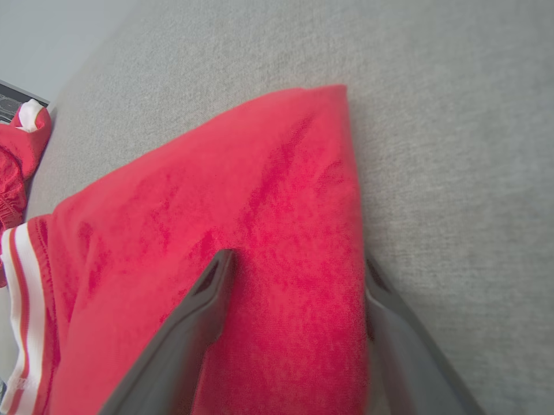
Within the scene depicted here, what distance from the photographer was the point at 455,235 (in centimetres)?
7.2

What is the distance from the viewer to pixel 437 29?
0.286 ft

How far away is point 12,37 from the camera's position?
69.7 centimetres

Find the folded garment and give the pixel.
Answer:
(243, 202)

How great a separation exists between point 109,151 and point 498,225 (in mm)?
250

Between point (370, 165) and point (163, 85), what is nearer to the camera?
point (370, 165)

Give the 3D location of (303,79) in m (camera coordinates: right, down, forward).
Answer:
(0.011, -0.053, 0.116)

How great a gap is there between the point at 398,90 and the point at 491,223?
49mm

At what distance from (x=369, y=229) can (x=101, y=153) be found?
23.5 centimetres

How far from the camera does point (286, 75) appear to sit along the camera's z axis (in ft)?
0.404

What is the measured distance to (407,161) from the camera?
0.273 ft

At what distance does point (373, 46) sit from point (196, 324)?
10.7cm

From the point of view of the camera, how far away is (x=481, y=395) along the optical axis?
0.063 m

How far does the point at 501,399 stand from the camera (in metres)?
0.061

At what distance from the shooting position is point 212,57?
0.166 meters

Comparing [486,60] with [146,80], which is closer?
[486,60]

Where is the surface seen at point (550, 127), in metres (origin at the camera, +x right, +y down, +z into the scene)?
(0.067, -0.020, 0.065)
